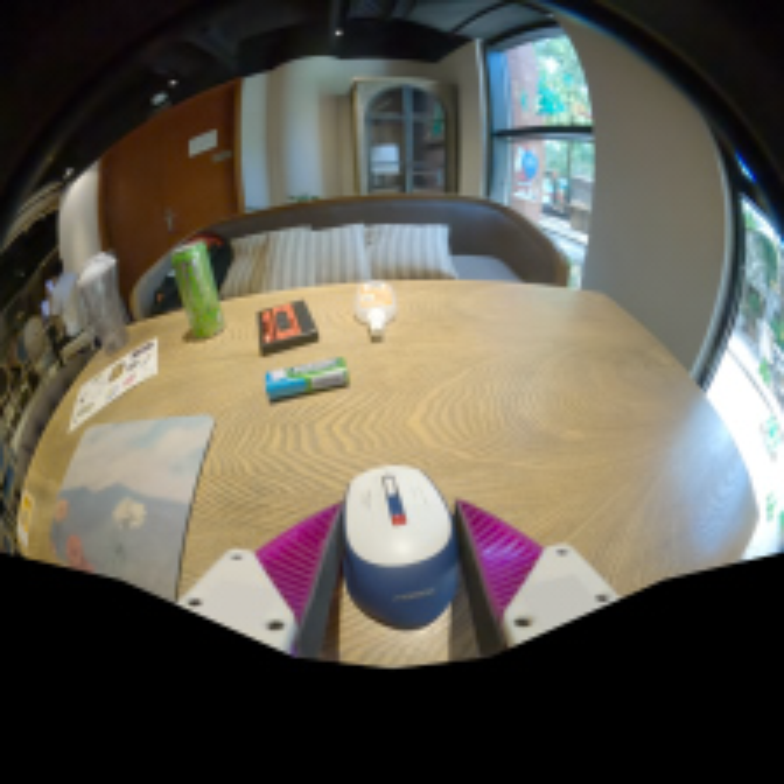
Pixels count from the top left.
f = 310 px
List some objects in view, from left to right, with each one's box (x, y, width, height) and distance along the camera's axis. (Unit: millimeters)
- brown sofa: [130, 196, 440, 122], 1254 mm
- green can: [172, 242, 52, 98], 330 mm
- striped pillow: [220, 228, 92, 70], 1134 mm
- black and red cassette: [259, 301, 59, 56], 383 mm
- striped pillow: [262, 224, 109, 66], 1097 mm
- green snack pack: [266, 357, 84, 42], 288 mm
- clear plastic bottle: [354, 280, 42, 60], 408 mm
- striped pillow: [364, 224, 94, 56], 1106 mm

